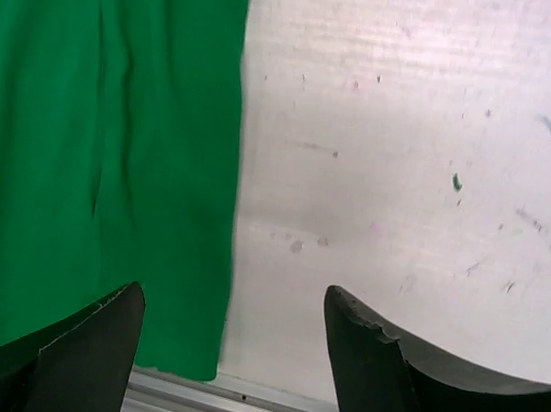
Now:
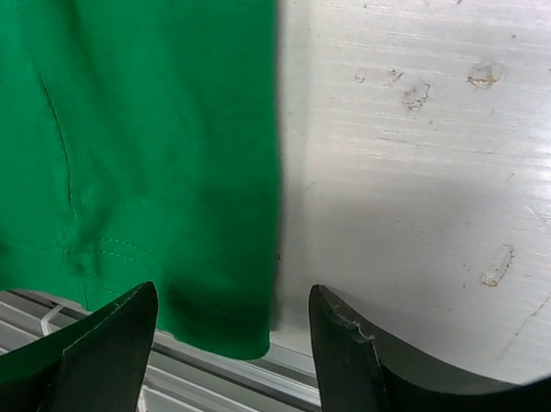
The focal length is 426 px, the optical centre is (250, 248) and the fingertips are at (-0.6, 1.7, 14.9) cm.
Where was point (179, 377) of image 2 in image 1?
[134, 400]
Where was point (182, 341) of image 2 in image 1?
[147, 366]
